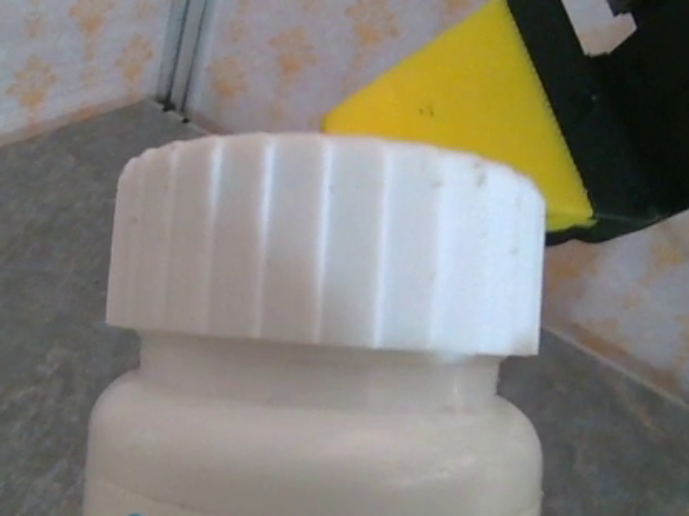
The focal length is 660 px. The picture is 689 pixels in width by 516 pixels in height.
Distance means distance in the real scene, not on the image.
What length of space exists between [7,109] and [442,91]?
0.547m

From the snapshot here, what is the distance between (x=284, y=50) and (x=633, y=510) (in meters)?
0.545

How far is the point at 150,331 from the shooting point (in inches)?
2.35

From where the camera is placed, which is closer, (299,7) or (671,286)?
(671,286)

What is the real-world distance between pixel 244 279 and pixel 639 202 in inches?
5.18

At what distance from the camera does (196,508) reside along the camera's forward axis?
52 millimetres

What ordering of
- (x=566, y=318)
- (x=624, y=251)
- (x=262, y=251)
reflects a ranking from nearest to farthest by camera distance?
(x=262, y=251)
(x=624, y=251)
(x=566, y=318)

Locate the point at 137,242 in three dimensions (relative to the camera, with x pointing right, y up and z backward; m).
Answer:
(-0.020, 0.001, -0.062)

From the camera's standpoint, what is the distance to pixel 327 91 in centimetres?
71.9

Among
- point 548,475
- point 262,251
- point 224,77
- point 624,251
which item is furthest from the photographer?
point 224,77

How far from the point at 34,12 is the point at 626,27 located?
0.505 meters

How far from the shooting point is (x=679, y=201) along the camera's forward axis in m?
0.158

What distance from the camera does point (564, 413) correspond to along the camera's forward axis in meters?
0.537

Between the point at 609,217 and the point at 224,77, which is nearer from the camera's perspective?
the point at 609,217

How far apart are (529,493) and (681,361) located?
2.277ft

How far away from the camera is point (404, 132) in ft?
0.474

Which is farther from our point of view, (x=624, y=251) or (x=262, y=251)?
(x=624, y=251)

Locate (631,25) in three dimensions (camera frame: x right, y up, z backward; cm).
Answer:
(23.9, 19.3, -58.3)

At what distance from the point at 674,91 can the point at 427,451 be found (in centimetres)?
13.1

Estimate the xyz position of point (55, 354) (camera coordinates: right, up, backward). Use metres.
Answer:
(-0.184, -0.062, -0.401)

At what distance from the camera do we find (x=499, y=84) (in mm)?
156

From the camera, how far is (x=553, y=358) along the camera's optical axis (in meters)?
0.594

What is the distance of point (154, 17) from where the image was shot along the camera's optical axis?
0.707 m
